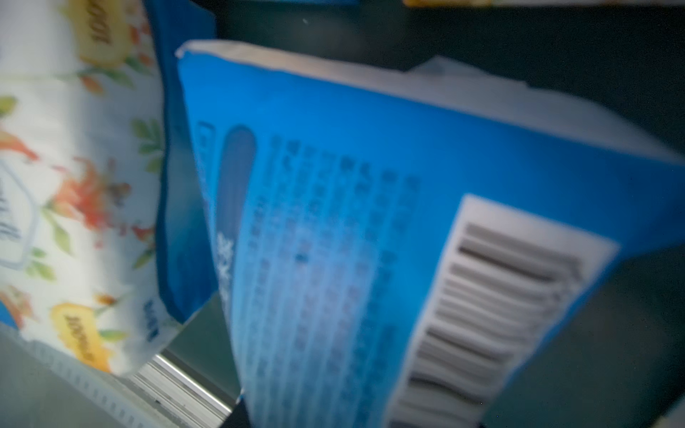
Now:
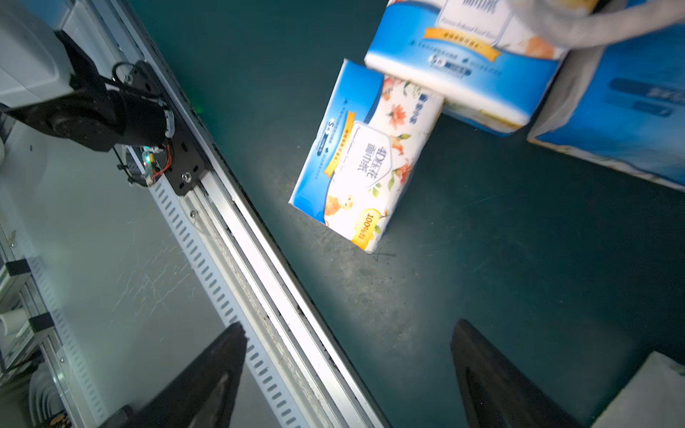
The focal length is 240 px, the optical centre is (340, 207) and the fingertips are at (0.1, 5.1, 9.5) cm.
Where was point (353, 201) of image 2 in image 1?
[25, 298]
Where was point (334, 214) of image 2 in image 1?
[25, 327]
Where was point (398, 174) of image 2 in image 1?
[66, 213]
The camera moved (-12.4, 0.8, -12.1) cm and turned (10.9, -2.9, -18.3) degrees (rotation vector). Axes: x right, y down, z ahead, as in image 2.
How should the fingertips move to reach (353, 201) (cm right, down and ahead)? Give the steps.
Same point in image 1: (25, 298)
Lens distortion: small
With the camera's turn undone = (25, 298) rotated by (-10.9, 2.9, 18.3) degrees = (23, 241)
Shift in x = 23 − 353 = -330 px
Pixels from centre = 23 − 340 = -317 px
Depth = (focal length × move right − pixels from centre × move ahead) / shift = (240 × (-12.4) − (-317) × (-12.1)) / (-330) = (-2976 − 3835.7) / (-330) = -6811.7 / (-330) = 20.6 cm
Right of the camera = (x − centre x) × depth / focal length = (353 − 340) × 20.6 / 240 = 1.1 cm
Down from the camera = (y − centre y) × depth / focal length = (201 − 207) × 20.6 / 240 = -0.5 cm
From the fingertips = (right, down, depth) − fingertips = (1.1, -0.5, 20.6) − (0.1, 5.1, 9.5) = (1.0, -5.6, 11.1) cm
Between the fingers? no
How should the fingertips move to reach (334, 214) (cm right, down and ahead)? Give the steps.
Same point in image 1: (25, 327)
Lens distortion: small
With the camera's turn undone = (25, 327) rotated by (-10.9, 2.9, 18.3) degrees = (7, 269)
Shift in x = 7 − 334 = -327 px
Pixels from centre = 7 − 340 = -333 px
Depth = (focal length × move right − pixels from centre × move ahead) / shift = (240 × (-12.4) − (-333) × (-12.1)) / (-327) = (-2976 − 4029.3) / (-327) = -7005.3 / (-327) = 21.4 cm
Right of the camera = (x − centre x) × depth / focal length = (334 − 340) × 21.4 / 240 = -0.5 cm
Down from the camera = (y − centre y) × depth / focal length = (214 − 207) × 21.4 / 240 = 0.6 cm
From the fingertips = (right, down, depth) − fingertips = (-0.5, 0.6, 21.4) − (0.1, 5.1, 9.5) = (-0.6, -4.5, 11.9) cm
Between the fingers? no
